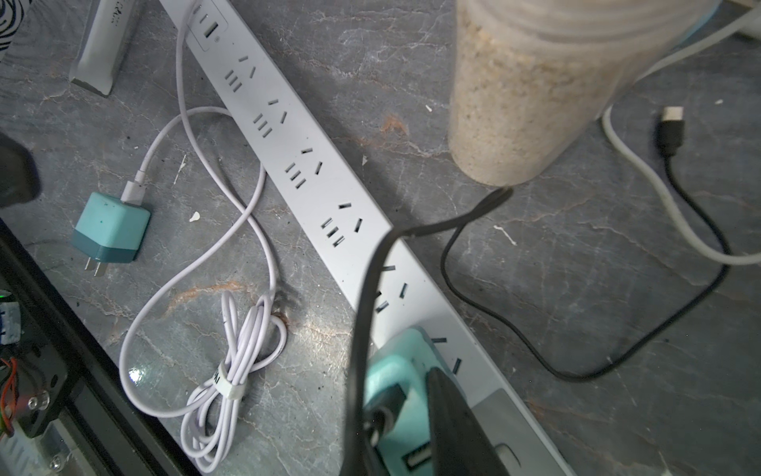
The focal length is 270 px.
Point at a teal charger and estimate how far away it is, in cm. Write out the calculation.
Position in the image: (109, 230)
Edges: (78, 219), (140, 243)
Size in the image = sqrt((140 - 78)^2 + (243 - 219)^2) = 66 px
Physical size ≈ 4.9 cm
Depth = focal length * physical size / size in the image = 270 * 4.9 / 66 = 20.0 cm
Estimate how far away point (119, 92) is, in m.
0.209
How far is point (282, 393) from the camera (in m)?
0.165
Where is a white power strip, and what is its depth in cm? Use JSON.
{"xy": [339, 215], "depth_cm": 16.6}
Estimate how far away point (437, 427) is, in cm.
6.9
